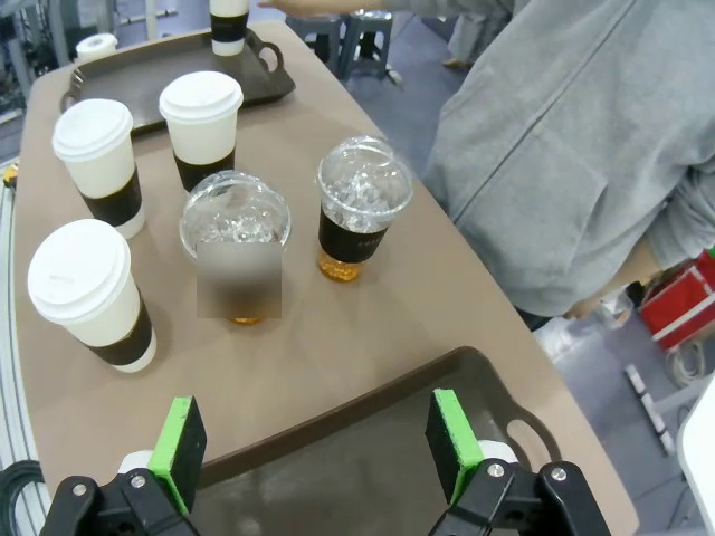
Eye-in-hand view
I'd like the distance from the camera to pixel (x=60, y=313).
22.9 cm

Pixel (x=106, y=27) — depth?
159.6 cm

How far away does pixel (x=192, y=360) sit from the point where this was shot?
39.1 cm

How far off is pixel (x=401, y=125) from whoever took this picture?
209.5 cm

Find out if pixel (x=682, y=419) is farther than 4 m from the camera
no

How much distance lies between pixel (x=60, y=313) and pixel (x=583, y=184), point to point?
52.7 cm

